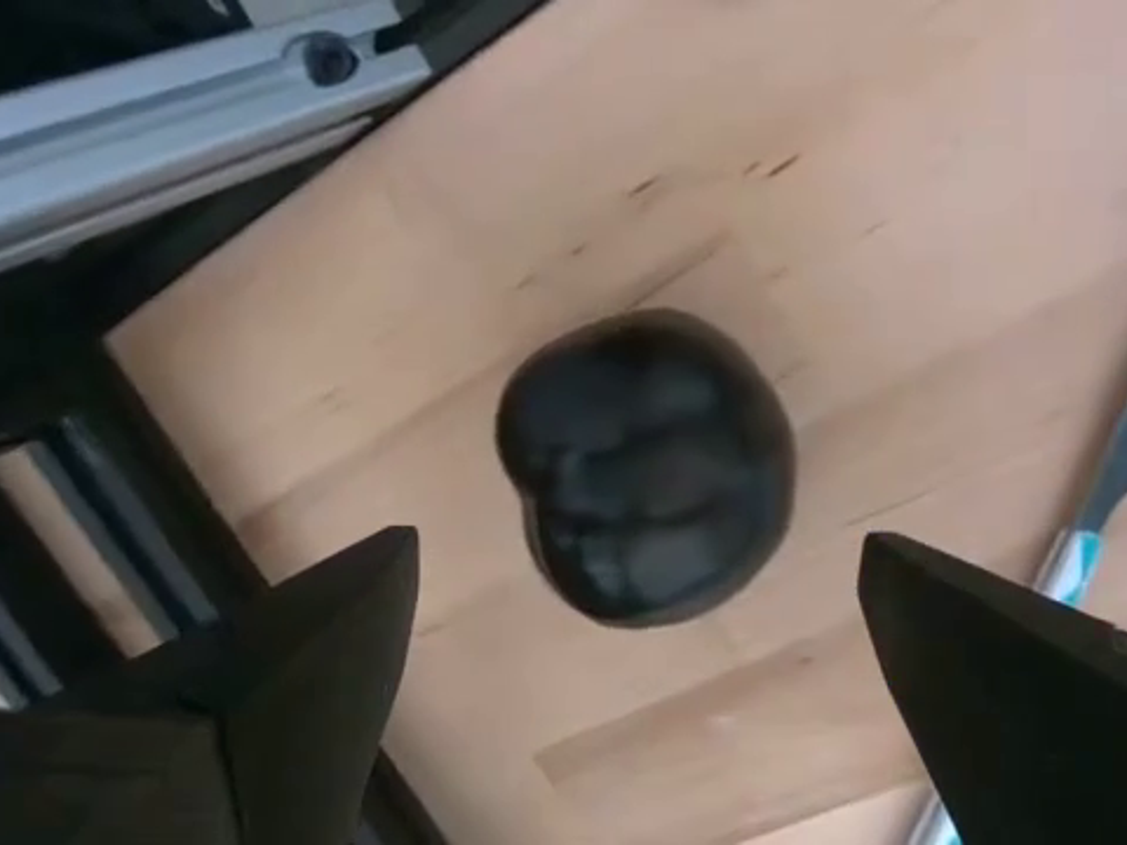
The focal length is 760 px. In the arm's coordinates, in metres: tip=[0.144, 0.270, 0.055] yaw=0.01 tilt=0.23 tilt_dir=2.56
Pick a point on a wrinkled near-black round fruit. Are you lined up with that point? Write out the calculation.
Wrinkled near-black round fruit: at (644, 465)
Spot straight below the gripper: (661, 524)
Offset right in the image ~ -0.003 m
Offset up in the image ~ 0.010 m
Image right, in the arm's axes = (cos(yaw), sin(yaw)) = (cos(0.01), sin(0.01)) = (1.000, 0.010)
Image up, in the arm's axes = (-sin(yaw), cos(yaw)) = (-0.010, 1.000)
Move = offset right * image right + offset up * image up = -0.003 * (1.000, 0.010) + 0.010 * (-0.010, 1.000) = (-0.003, 0.010) m
New position = tip + move = (0.144, 0.270) + (-0.003, 0.010) = (0.141, 0.280) m
Distance to move = sqrt((-0.003)**2 + 0.010**2) = 0.010 m
Lined up (within 0.02 m)? 0.010 < 0.02, so yes
